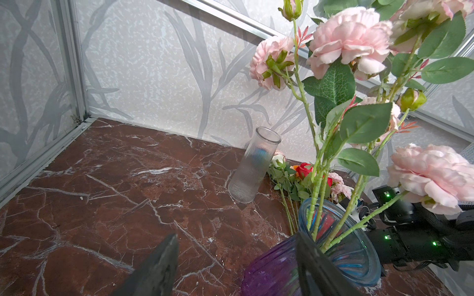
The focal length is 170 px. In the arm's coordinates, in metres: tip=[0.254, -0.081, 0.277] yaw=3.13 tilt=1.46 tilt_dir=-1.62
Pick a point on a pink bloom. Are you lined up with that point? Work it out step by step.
Pink bloom: pixel (353, 36)
Going straight down, the gripper lands: below the picture
Error right in the picture: about 0.079 m
Error up in the picture: about 0.143 m
Picture right, in the arm's axes = (cos(yaw), sin(yaw)) = (cos(3.13), sin(3.13)) = (-1.000, 0.012)
Picture up, in the arm's axes = (-sin(yaw), cos(yaw)) = (-0.012, -1.000)
Move = error right * picture right + error up * picture up = 0.079 * (-1.000, 0.012) + 0.143 * (-0.012, -1.000) = (-0.081, -0.142) m
Target = tip + move = (0.254, -0.081) + (-0.081, -0.142) = (0.173, -0.223) m
Length of the move = sqrt((-0.081)^2 + (-0.142)^2) = 0.163 m
Lined up (within 0.02 m)? 0.163 >= 0.02, so no
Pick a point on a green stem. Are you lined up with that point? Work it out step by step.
Green stem: pixel (353, 228)
Going straight down, the gripper lands: below the picture
Error right in the picture: about 0.191 m
Error up in the picture: about 0.079 m
Picture right, in the arm's axes = (cos(yaw), sin(yaw)) = (cos(3.13), sin(3.13)) = (-1.000, 0.012)
Picture up, in the arm's axes = (-sin(yaw), cos(yaw)) = (-0.012, -1.000)
Move = error right * picture right + error up * picture up = 0.191 * (-1.000, 0.012) + 0.079 * (-0.012, -1.000) = (-0.192, -0.077) m
Target = tip + move = (0.254, -0.081) + (-0.192, -0.077) = (0.062, -0.158) m
Length of the move = sqrt((-0.192)^2 + (-0.077)^2) = 0.207 m
Lined up (within 0.02 m)? 0.207 >= 0.02, so no
